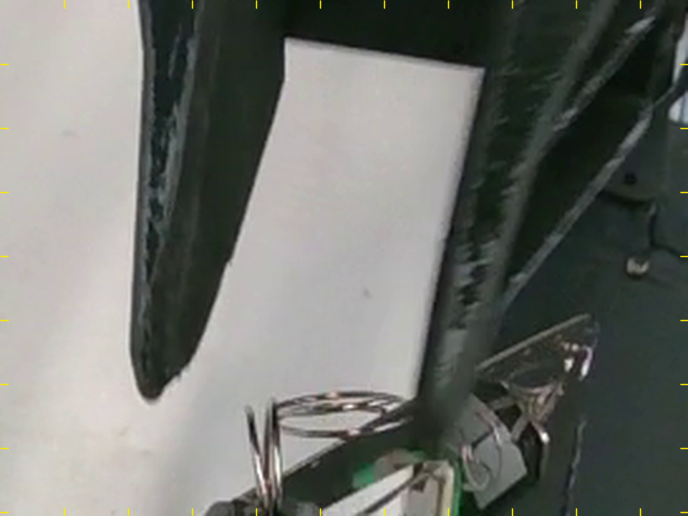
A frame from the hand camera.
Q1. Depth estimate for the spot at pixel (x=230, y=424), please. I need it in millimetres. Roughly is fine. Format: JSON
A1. {"estimate_mm": 409}

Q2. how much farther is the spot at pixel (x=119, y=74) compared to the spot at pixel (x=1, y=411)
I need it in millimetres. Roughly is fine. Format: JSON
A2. {"estimate_mm": 76}

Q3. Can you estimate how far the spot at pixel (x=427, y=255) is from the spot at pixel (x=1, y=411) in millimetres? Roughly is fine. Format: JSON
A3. {"estimate_mm": 181}

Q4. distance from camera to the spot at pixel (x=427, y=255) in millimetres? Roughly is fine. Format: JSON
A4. {"estimate_mm": 457}

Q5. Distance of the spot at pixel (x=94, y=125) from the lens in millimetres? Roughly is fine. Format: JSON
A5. {"estimate_mm": 459}

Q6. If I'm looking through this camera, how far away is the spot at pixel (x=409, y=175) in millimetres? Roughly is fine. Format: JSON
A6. {"estimate_mm": 475}

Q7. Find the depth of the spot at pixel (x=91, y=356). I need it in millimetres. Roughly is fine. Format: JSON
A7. {"estimate_mm": 412}

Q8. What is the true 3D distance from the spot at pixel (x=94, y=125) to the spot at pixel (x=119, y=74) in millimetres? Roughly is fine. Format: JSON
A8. {"estimate_mm": 28}

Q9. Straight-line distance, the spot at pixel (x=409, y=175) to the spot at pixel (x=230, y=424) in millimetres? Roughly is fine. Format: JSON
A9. {"estimate_mm": 137}

